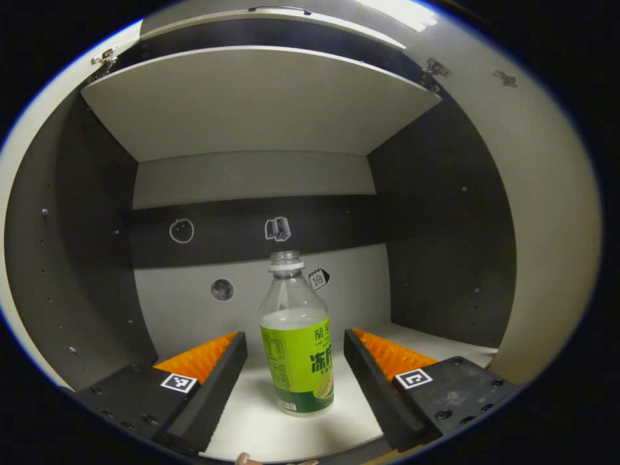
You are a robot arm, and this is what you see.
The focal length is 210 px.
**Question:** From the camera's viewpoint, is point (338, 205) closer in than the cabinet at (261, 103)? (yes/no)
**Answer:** No

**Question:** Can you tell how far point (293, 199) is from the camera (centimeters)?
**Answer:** 37.8 cm

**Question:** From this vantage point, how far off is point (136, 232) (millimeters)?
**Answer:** 274 mm

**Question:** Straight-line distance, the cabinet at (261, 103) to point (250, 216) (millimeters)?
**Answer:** 214 mm

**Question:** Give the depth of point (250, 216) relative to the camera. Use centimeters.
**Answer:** 34.9 cm

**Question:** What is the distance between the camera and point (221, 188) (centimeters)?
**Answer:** 33.9 cm

